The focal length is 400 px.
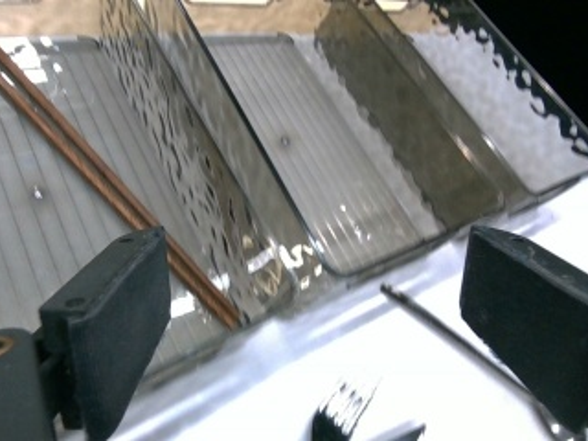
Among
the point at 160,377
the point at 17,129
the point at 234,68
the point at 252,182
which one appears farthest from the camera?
the point at 234,68

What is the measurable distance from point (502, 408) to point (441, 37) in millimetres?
387

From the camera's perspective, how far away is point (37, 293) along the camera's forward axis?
20.0 centimetres

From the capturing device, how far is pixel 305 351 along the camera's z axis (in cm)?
24.2

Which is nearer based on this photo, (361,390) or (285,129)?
(361,390)

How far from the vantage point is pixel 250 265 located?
0.20m

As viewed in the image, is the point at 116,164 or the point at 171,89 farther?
the point at 116,164

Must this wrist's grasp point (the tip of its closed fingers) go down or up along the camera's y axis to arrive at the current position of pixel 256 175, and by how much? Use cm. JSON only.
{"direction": "up", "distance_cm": 3.2}

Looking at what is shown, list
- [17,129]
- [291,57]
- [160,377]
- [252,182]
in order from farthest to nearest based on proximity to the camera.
[291,57], [17,129], [252,182], [160,377]

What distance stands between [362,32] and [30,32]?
0.25 metres

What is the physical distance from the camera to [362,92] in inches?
13.59

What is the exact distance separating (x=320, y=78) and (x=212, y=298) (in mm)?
248

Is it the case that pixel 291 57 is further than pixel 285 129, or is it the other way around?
pixel 291 57

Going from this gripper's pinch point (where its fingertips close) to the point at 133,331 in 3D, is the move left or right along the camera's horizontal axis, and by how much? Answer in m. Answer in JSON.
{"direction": "left", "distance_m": 0.038}

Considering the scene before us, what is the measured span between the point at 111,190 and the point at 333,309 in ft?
0.52

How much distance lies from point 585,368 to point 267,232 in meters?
0.13

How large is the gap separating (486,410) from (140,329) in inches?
10.61

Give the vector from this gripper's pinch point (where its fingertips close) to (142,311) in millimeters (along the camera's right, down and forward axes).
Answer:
(-38, 11, -34)

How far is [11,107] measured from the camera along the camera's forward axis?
247 mm

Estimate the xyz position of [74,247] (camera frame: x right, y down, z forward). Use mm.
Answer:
(-123, 15, 218)

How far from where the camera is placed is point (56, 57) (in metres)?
0.28

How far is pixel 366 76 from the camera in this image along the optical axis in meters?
0.34

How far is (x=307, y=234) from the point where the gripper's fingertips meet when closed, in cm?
7.6

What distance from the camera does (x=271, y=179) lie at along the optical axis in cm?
20.3

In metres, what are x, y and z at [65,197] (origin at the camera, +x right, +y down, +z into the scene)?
(-0.135, -0.013, 0.230)

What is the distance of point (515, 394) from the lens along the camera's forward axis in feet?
0.94

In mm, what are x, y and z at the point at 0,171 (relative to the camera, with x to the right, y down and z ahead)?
(-169, -28, 224)
